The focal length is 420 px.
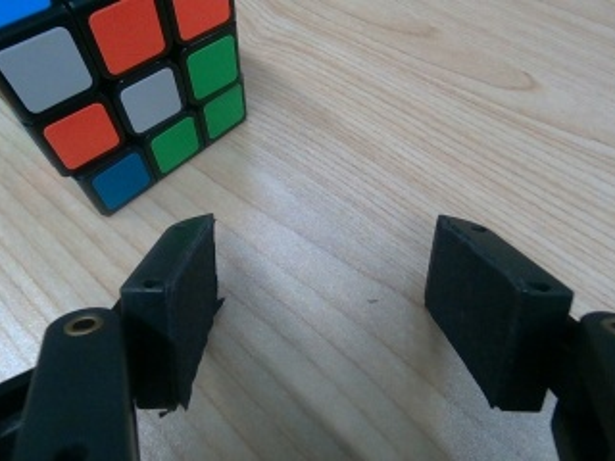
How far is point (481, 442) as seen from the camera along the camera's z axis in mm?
93

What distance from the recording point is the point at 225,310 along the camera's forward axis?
105mm

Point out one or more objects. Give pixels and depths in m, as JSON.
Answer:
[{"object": "cube", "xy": [114, 87], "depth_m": 0.087}]

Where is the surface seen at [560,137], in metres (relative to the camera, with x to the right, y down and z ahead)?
(0.081, -0.030, 0.139)

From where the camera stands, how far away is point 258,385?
3.80 inches

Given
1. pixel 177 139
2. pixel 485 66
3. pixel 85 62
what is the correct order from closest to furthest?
pixel 85 62
pixel 177 139
pixel 485 66

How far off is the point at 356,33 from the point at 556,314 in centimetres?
13.2

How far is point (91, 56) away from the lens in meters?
0.086

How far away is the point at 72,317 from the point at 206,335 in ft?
0.116

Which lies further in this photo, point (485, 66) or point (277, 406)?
point (485, 66)

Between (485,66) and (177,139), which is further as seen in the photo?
(485,66)

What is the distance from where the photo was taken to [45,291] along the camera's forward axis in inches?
4.13

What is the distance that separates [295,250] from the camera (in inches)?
4.50

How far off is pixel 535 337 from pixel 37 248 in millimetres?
119

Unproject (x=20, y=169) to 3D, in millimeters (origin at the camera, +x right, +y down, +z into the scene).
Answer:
(-89, -19, 124)

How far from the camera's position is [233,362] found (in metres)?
0.099

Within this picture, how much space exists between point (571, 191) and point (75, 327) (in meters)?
0.135

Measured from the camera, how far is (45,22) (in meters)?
0.076
